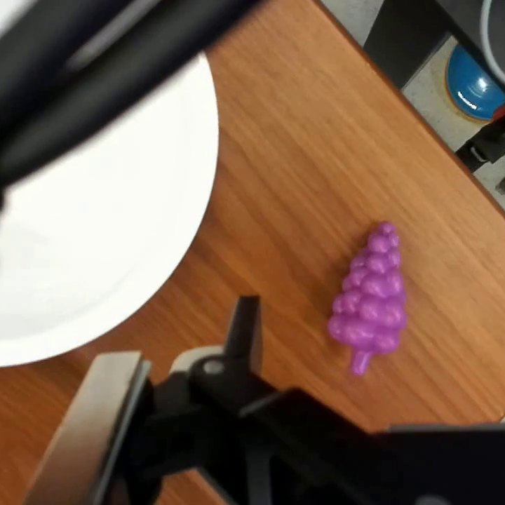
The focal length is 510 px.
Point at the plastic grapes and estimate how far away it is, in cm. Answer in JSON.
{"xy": [372, 301], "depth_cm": 27.7}
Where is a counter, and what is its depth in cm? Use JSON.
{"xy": [292, 161], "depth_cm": 30.1}
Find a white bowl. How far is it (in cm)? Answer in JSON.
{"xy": [103, 245], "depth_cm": 28.2}
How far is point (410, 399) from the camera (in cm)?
31.1
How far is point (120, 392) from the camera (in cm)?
10.3
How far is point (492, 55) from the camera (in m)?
0.339
